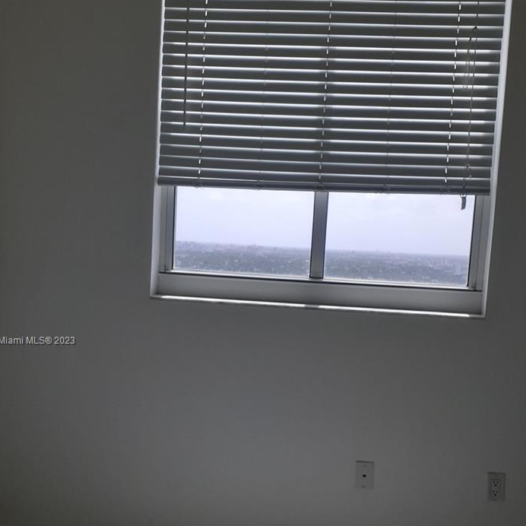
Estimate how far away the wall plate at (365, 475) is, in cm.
285.1
